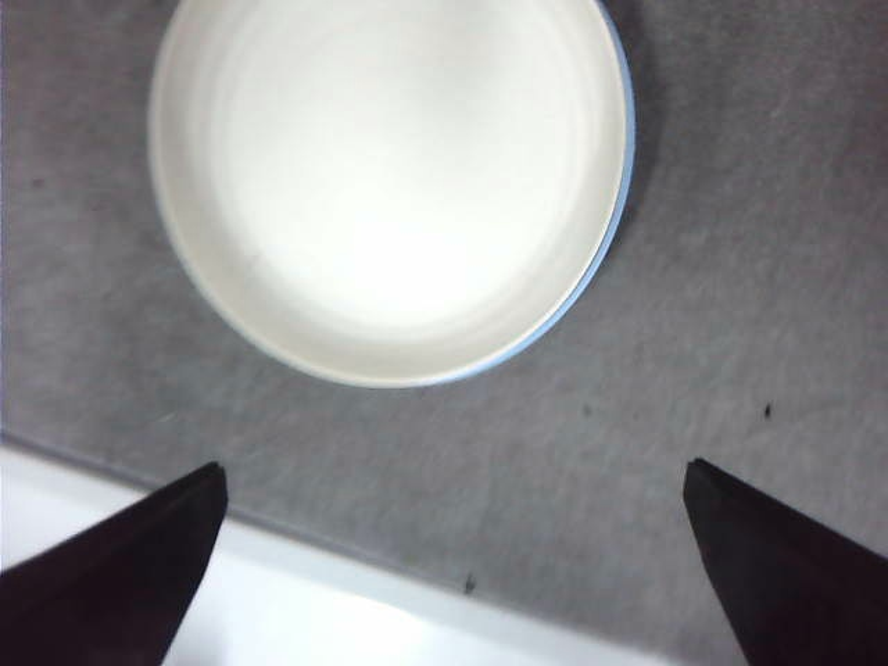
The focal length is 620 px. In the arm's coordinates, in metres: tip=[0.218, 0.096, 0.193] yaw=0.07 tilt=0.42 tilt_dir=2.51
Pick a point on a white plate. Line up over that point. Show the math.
White plate: pixel (390, 182)
Where the gripper would land: (576, 360)
Error right in the picture ≈ -0.086 m
Error up in the picture ≈ 0.080 m
Picture right, in the arm's axes = (cos(yaw), sin(yaw)) = (cos(0.07), sin(0.07)) = (0.998, 0.070)
Picture up, in the arm's axes = (-sin(yaw), cos(yaw)) = (-0.070, 0.998)
Move = error right × picture right + error up × picture up = -0.086 × (0.998, 0.070) + 0.080 × (-0.070, 0.998) = (-0.091, 0.074) m
Target = tip + move = (0.218, 0.096) + (-0.091, 0.074) = (0.127, 0.170) m
Distance to move = √((-0.091)² + 0.074²) = 0.117 m
Lined up already (within 0.02 m)? 0.117 ≥ 0.02, so no
